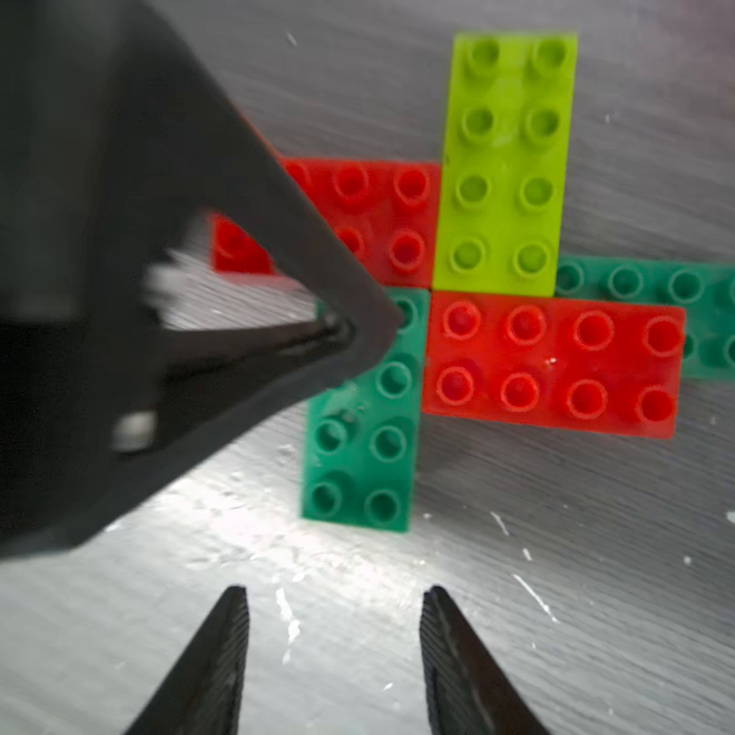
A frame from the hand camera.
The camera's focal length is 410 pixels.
How far in front of the tool tip does the lime green brick seen at (500, 166) sit along the gripper's axis, ignoring sideways offset?
A. 0.08 m
B. 0.05 m
B. 0.05 m
sideways offset the lego pinwheel seen at (551, 363) vs gripper
A. 0.05 m to the left
B. 0.05 m to the right
B. 0.05 m to the right
Could you tell me the side and height adjustment to line the gripper up with the dark green brick seen at (723, 318)?
A. 0.10 m to the right; 0.05 m up
B. 0.10 m to the left; 0.05 m up
C. 0.10 m to the right; 0.05 m down
D. 0.10 m to the left; 0.05 m down
A. 0.10 m to the right; 0.05 m up
Relative to the gripper's current aim, how far over and up or down is the lime green brick seen at (500, 166)?
A. 0.04 m to the left; 0.08 m up
B. 0.04 m to the left; 0.08 m down
C. 0.04 m to the right; 0.08 m down
D. 0.04 m to the right; 0.08 m up
D. 0.04 m to the right; 0.08 m up
Along the gripper's pointing direction, how far is the fingertip plane from the lego pinwheel seen at (551, 363) (m)? A rough figure will do.
0.03 m
For pointing straight at the lego pinwheel seen at (551, 363), is the needed shift up or down in the camera frame?
A. up
B. down
A. up
